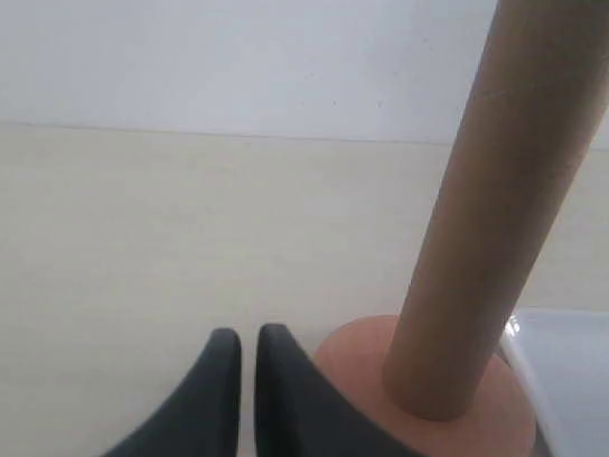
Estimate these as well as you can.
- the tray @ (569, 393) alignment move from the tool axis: right 198 millimetres / down 137 millimetres
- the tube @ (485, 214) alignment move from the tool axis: right 92 millimetres / up 6 millimetres
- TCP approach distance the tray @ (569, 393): 191 millimetres
